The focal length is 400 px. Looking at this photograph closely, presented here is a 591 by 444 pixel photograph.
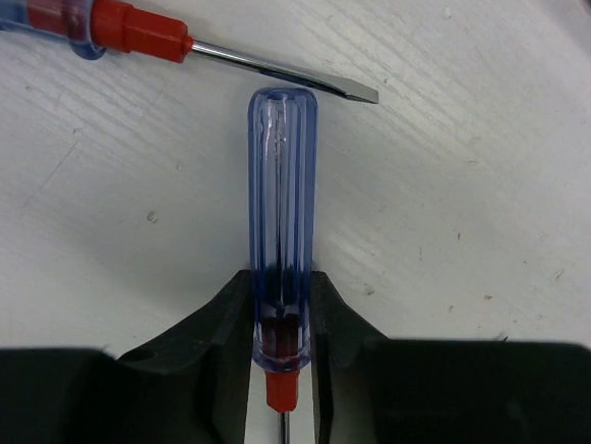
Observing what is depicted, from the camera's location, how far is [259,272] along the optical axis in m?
0.133

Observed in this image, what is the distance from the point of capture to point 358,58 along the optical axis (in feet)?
0.407

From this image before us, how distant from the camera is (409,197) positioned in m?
0.142

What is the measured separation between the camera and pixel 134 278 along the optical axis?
0.143m

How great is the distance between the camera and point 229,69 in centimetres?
12.1

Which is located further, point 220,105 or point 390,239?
point 390,239

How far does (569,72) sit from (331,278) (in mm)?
107

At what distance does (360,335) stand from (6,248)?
12.4cm

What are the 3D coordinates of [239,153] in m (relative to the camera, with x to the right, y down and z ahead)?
(-0.018, -0.022, 0.131)

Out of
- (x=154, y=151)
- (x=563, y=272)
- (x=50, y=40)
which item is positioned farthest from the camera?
(x=563, y=272)

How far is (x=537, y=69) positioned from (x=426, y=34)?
4.1 cm

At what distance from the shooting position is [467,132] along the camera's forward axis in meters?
0.136

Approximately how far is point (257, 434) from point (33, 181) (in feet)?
0.450

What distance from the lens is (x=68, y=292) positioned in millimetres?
142

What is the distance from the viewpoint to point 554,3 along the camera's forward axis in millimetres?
124

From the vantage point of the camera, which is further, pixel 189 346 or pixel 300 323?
pixel 300 323

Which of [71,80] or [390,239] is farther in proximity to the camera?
[390,239]

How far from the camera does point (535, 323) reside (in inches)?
6.67

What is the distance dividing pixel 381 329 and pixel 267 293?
0.188 feet

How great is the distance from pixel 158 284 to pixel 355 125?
9.0 centimetres

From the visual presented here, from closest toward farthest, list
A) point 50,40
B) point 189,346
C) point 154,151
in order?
1. point 189,346
2. point 50,40
3. point 154,151

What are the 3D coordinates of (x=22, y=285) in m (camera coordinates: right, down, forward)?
(-0.097, 0.023, 0.139)

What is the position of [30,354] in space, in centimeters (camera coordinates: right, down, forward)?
(-2.3, 1.2, 3.4)
